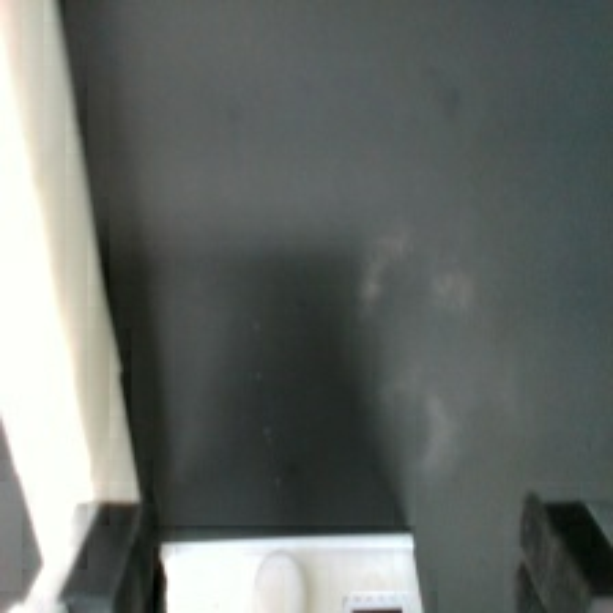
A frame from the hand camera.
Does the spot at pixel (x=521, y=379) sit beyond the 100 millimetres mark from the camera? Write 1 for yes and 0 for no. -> 1
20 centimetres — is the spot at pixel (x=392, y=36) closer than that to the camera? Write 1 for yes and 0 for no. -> 1
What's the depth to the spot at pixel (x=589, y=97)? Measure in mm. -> about 136 millimetres
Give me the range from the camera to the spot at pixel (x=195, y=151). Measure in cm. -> about 13.8 centimetres
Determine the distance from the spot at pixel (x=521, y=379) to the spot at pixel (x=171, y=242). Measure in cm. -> about 13.2 centimetres
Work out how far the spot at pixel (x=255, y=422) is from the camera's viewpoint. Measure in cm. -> about 17.0 centimetres
